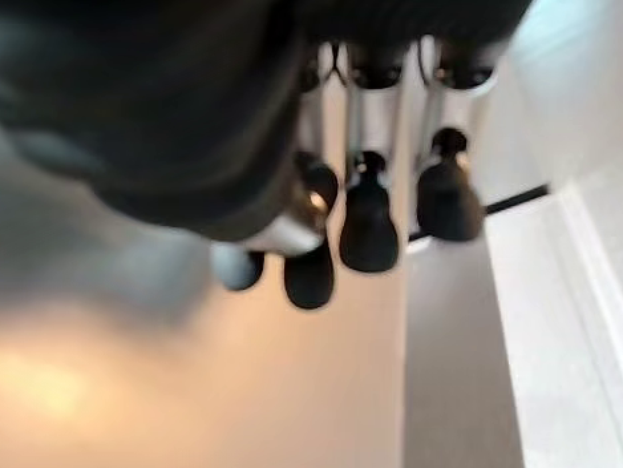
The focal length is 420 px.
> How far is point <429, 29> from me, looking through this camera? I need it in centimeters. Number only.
7.1
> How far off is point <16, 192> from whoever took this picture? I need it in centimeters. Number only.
11.8
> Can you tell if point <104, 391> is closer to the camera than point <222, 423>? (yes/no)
yes
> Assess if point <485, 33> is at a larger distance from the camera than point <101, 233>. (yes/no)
no
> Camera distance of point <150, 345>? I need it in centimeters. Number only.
13.1
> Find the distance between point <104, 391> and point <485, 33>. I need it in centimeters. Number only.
12.5
